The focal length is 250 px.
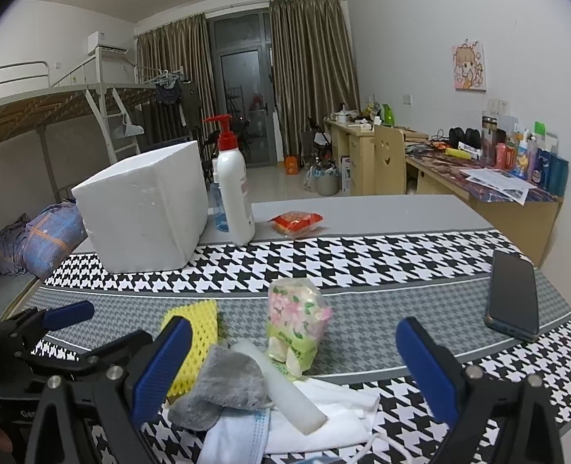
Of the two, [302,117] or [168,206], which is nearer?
[168,206]

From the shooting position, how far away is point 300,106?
3.338 metres

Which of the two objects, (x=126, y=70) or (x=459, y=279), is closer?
(x=459, y=279)

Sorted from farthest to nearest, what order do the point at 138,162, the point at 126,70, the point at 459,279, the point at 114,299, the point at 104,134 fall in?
the point at 126,70 → the point at 104,134 → the point at 138,162 → the point at 114,299 → the point at 459,279

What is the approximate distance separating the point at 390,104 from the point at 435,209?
7.468ft

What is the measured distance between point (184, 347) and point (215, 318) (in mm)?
135

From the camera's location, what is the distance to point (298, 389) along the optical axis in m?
0.165

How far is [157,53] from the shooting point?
2.872m

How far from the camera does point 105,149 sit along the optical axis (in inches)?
100.32

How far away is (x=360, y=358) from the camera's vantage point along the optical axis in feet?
0.644

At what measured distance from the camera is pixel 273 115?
11.733 feet

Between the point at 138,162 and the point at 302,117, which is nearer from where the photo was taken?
the point at 138,162

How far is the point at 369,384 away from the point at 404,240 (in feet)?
0.796

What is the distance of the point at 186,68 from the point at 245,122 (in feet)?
4.368

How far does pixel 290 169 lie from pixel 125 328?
3252 mm

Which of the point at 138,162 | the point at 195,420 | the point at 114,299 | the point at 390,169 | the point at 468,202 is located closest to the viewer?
the point at 195,420

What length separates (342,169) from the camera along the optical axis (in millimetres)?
2500

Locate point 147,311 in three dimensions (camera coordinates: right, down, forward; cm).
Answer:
(-17.4, 9.7, 27.2)

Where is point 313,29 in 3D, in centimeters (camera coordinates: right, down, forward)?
(37.5, -294.0, 278.3)

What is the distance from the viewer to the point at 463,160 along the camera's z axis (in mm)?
824

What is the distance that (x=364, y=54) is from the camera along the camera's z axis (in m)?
2.551

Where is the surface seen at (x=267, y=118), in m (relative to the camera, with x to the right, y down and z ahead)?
(-0.283, -1.742, 3.613)

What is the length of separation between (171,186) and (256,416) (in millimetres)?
290
